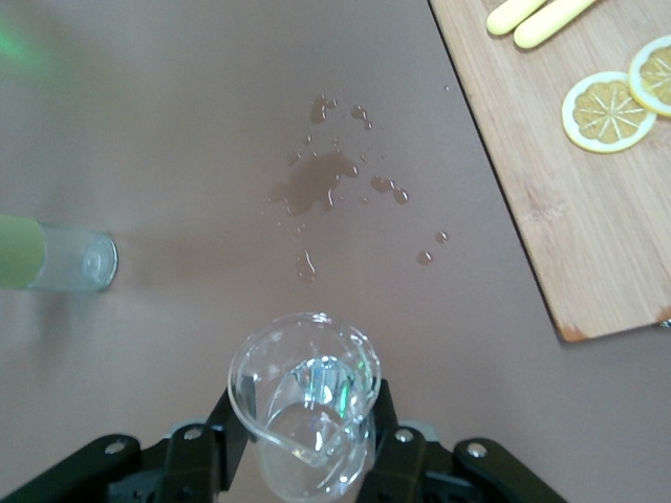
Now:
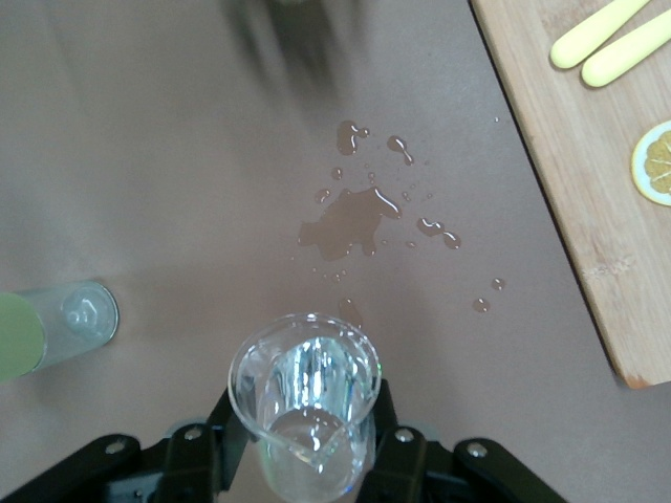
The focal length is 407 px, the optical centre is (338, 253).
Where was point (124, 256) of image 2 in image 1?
[131, 213]
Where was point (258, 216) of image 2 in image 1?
[239, 177]
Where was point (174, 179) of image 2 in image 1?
[179, 148]
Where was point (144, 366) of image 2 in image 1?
[130, 311]
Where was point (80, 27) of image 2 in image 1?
[131, 36]
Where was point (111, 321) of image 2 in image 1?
[110, 268]
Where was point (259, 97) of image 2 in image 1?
[252, 80]
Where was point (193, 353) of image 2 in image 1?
[171, 300]
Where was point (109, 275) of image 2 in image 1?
[117, 229]
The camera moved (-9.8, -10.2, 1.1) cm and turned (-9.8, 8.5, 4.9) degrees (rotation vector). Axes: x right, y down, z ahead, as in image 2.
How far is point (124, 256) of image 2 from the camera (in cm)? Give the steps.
Match in image 1: (131, 213)
Lens distortion: small
Without the rotation = (131, 213) rotated by (9.8, -8.5, -4.9) degrees = (34, 157)
Parallax in y = 157 - 256 = -99 px
Pixels from centre = 157 - 253 = -96 px
Depth = (focal length * move down - pixels from centre * move ahead) / parallax = (407 * (-10.2) - (-96) * 1.1) / (-99) = (-4151.4 - (-105.6)) / (-99) = -4045.8 / (-99) = 40.9 cm
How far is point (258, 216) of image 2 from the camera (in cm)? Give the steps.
Match in image 1: (239, 177)
Lens distortion: small
Without the rotation = (239, 177) rotated by (9.8, -8.5, -4.9) degrees = (155, 108)
Parallax in y = 108 - 216 = -108 px
Pixels from centre = 108 - 253 = -145 px
Depth = (focal length * move down - pixels from centre * move ahead) / parallax = (407 * (-10.2) - (-145) * 1.1) / (-108) = (-4151.4 - (-159.5)) / (-108) = -3991.9 / (-108) = 37.0 cm
